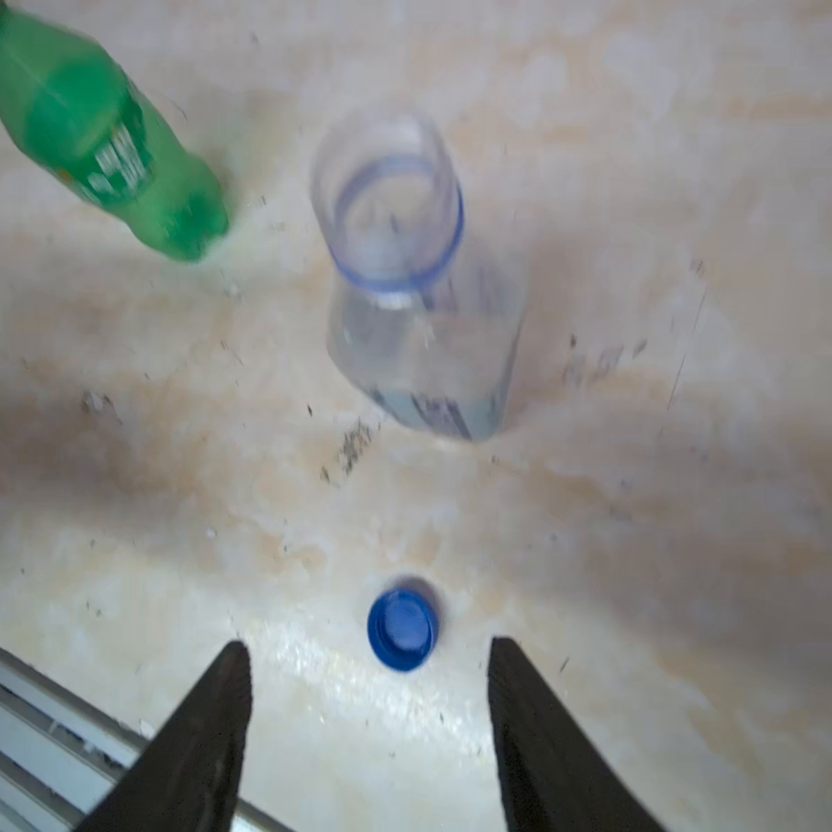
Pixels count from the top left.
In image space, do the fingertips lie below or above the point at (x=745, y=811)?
Above

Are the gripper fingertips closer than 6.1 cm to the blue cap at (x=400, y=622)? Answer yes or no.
No

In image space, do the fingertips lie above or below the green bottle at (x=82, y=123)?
Below

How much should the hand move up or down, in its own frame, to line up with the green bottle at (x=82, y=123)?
10.2 cm up

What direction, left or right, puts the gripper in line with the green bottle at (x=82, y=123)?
left

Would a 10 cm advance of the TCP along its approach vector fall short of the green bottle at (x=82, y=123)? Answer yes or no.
Yes

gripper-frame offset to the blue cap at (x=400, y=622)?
1.3 cm right, 10.1 cm down and 9.8 cm forward

